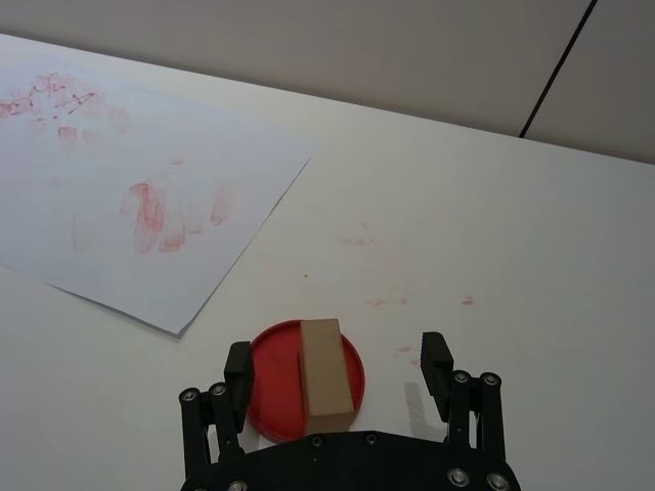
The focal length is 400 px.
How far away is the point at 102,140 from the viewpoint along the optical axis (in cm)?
32.8

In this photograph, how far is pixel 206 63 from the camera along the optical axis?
412 millimetres

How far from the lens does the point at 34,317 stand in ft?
0.73

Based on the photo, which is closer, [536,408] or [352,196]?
[536,408]

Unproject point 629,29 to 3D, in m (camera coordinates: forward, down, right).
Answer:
(0.322, -0.174, 0.244)

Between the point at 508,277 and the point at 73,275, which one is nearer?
the point at 73,275

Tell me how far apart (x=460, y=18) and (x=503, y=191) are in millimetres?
151

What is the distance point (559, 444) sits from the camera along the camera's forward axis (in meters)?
0.21

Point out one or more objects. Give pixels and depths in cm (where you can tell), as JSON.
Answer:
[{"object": "table", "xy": [481, 184], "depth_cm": 34.9}, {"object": "stamp", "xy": [319, 366]}]

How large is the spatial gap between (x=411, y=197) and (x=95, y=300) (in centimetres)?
23.6

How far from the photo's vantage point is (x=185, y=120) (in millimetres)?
359

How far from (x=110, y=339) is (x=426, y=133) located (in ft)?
1.04

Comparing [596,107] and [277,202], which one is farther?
[596,107]

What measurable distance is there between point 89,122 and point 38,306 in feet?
0.60

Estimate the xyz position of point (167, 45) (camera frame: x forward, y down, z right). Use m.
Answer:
(0.404, -0.203, -0.161)

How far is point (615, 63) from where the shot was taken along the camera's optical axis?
0.34 m

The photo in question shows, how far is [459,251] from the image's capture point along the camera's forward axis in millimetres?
293

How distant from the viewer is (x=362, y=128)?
0.38m
